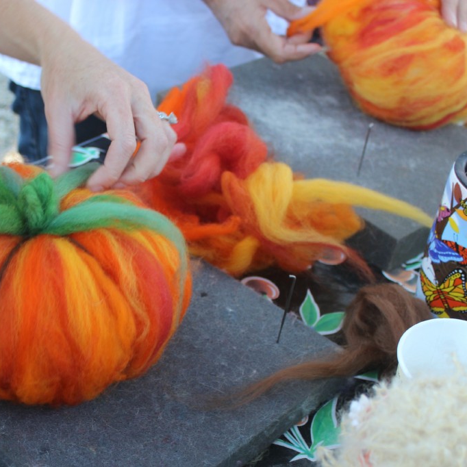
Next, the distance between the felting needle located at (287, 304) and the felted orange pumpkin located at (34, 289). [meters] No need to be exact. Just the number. 0.17
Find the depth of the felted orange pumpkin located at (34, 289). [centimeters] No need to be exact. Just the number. 58
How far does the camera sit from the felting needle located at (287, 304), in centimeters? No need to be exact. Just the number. 65
